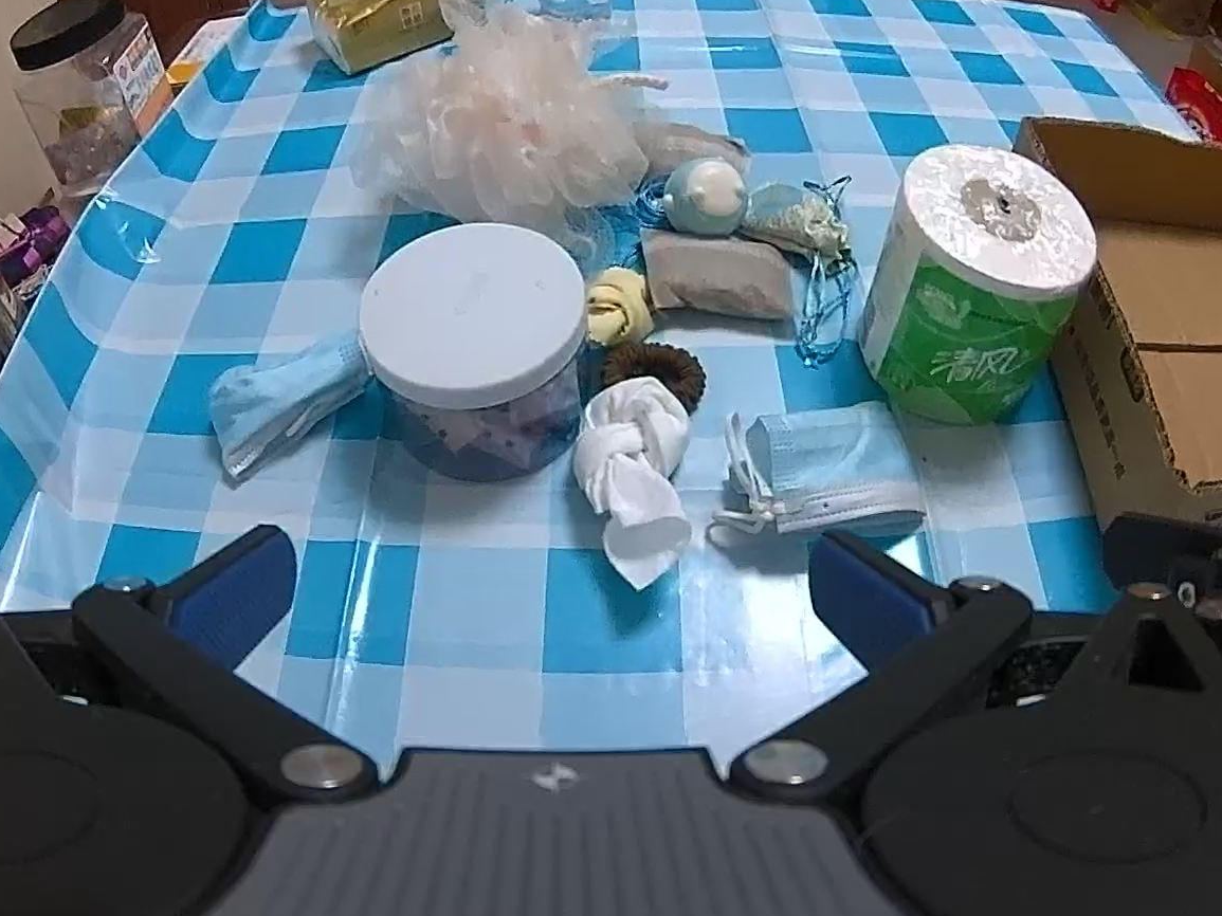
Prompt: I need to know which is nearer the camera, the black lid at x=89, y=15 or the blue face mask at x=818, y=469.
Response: the blue face mask

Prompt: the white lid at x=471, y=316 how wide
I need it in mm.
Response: approximately 97 mm

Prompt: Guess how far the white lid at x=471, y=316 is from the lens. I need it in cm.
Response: approximately 32.9 cm

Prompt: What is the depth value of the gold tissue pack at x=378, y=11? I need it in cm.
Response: approximately 59.3 cm

